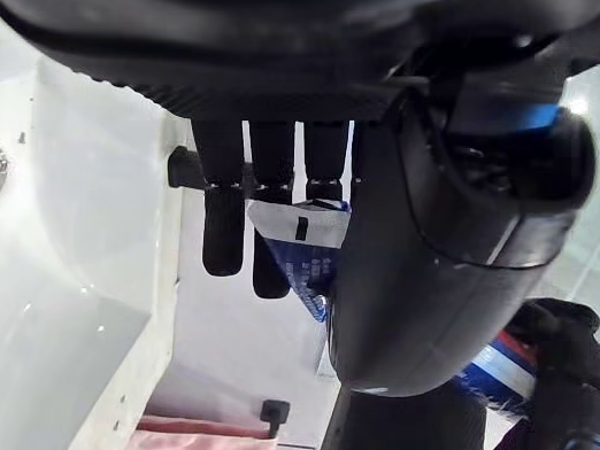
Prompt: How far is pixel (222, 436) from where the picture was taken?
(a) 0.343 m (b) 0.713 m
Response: (b) 0.713 m

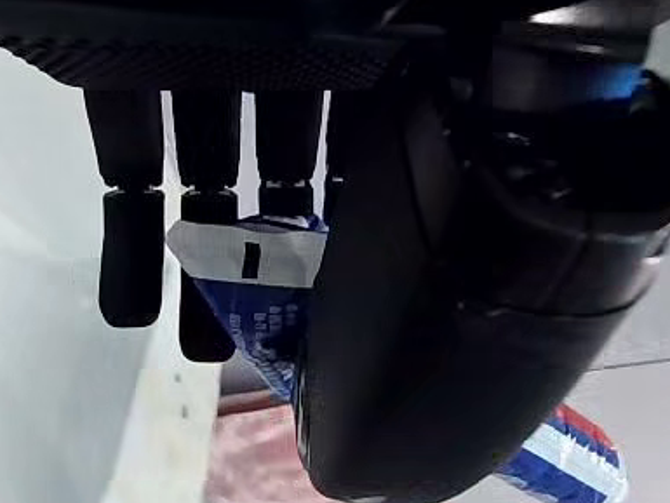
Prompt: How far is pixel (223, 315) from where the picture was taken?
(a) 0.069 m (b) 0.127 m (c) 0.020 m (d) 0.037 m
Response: (b) 0.127 m

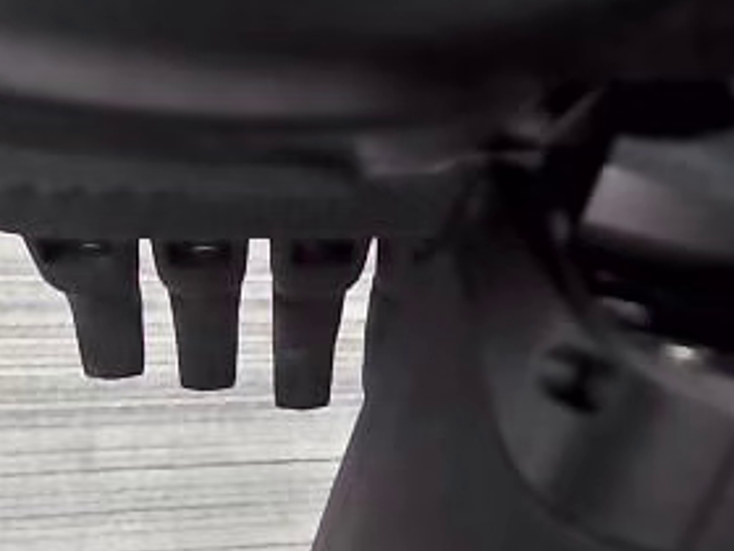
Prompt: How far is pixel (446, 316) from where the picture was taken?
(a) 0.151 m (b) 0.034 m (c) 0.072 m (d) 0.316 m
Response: (c) 0.072 m

